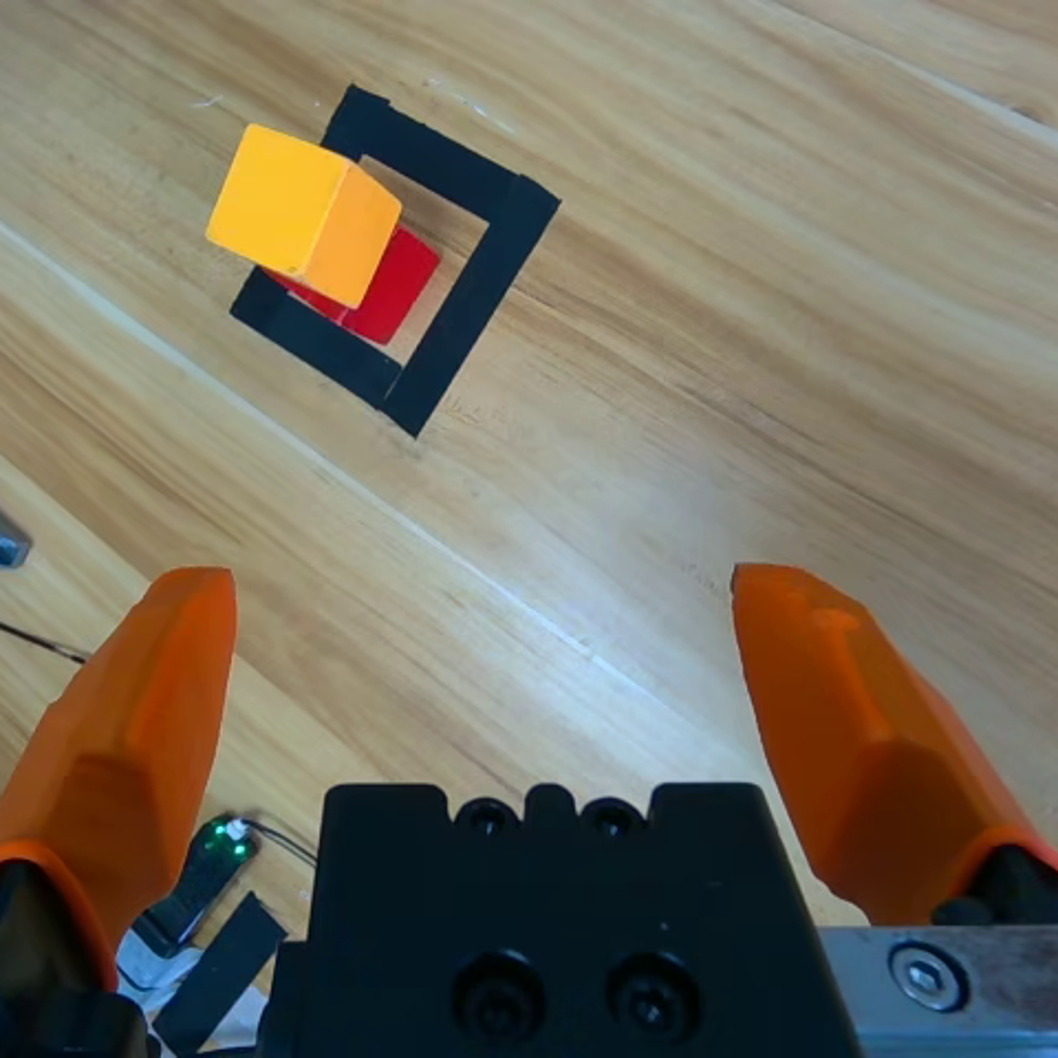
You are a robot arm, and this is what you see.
Operator: Looking at the picture, what's the actual width of the yellow cube seen at x=303, y=199 in centimetres?
Robot: 3.9 cm wide.
Operator: What's the camera depth reading for the yellow cube seen at x=303, y=199 in centimetres?
Robot: The camera is 25.8 cm from the yellow cube seen at x=303, y=199.
